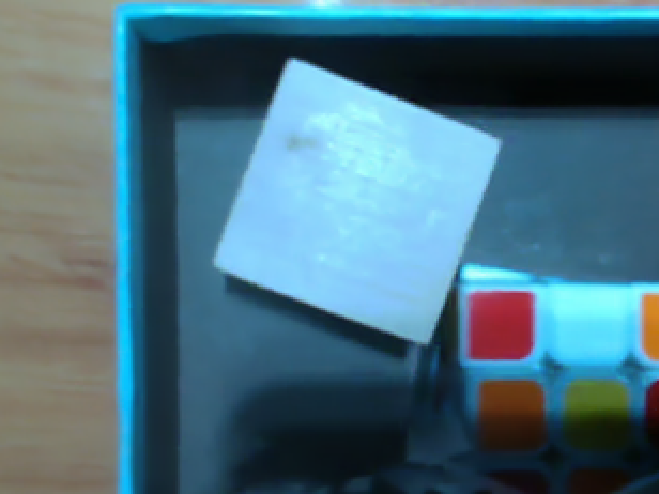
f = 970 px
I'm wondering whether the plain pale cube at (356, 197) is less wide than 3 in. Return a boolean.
True

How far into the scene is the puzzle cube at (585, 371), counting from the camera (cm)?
19.2 cm

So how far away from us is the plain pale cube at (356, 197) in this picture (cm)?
20.4 cm

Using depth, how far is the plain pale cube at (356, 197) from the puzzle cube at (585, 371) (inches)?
2.3 in

